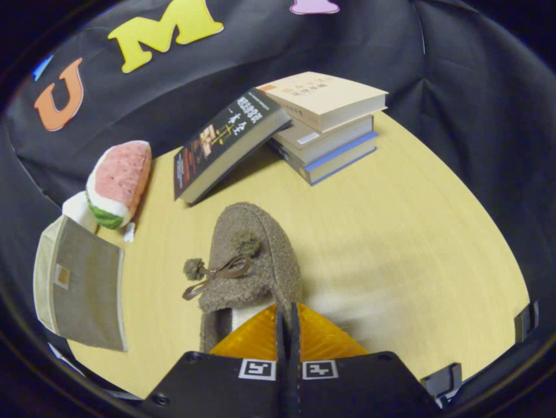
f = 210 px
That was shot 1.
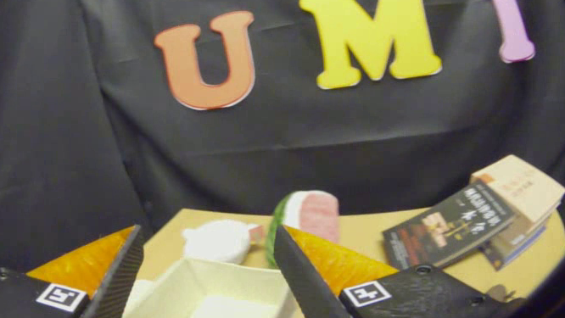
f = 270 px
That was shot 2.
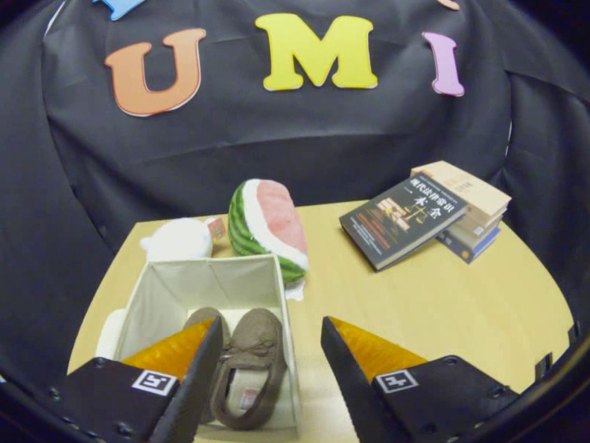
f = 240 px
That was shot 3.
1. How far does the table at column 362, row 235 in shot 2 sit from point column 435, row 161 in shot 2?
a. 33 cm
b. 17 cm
a
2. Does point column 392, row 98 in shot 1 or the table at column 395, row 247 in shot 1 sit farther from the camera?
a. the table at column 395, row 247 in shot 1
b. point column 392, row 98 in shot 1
b
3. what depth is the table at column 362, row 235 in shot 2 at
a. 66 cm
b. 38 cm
a
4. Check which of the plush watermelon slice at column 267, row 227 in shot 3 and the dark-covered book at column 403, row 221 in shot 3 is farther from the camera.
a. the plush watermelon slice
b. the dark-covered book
b
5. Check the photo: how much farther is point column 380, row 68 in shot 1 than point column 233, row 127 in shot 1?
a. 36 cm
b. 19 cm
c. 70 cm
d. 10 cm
b
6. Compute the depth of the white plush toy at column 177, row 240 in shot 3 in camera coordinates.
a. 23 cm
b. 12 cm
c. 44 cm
c
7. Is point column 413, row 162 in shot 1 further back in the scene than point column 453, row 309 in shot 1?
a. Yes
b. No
a
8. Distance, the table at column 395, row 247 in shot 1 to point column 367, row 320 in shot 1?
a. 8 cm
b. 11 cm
b
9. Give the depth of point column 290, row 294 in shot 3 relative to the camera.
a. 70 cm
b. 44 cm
b
